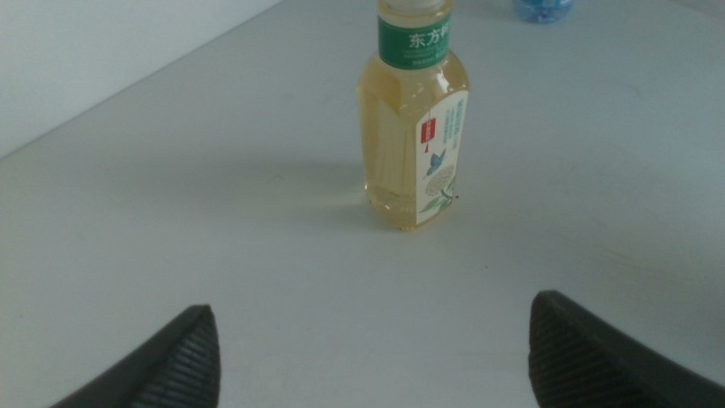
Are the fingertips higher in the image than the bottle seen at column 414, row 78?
no
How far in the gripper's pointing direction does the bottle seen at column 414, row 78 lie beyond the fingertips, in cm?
about 18.7 centimetres
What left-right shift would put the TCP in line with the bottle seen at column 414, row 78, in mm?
right 25 millimetres
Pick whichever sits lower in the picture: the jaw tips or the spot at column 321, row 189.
the jaw tips
